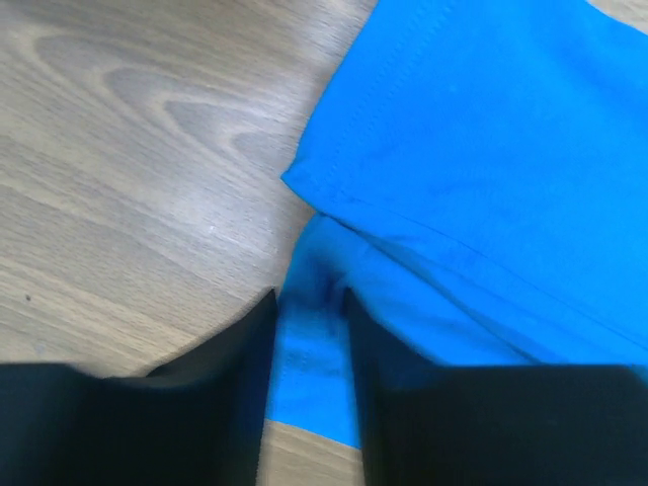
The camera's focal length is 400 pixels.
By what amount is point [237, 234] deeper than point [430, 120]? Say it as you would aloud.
Twenty-five millimetres
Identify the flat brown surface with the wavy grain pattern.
A wooden or wood-look surface.
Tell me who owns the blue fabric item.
Can't tell from the photo.
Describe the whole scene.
A bright blue piece of fabric with stitched hems, possibly a shirt, lies on a brown wood-grain surface. The dark, blurry fingers of a gripper reach in from the bottom of the view, over part of the fabric.
